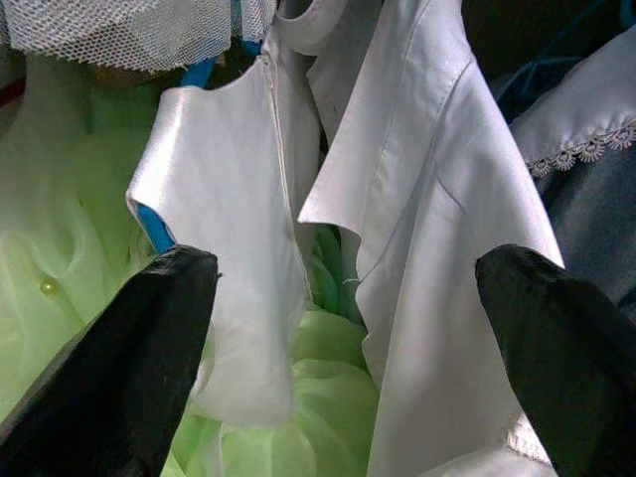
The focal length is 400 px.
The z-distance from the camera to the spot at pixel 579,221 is 21.1 cm.
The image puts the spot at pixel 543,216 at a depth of 15.3 cm.
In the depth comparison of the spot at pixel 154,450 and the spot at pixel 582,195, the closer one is the spot at pixel 154,450.
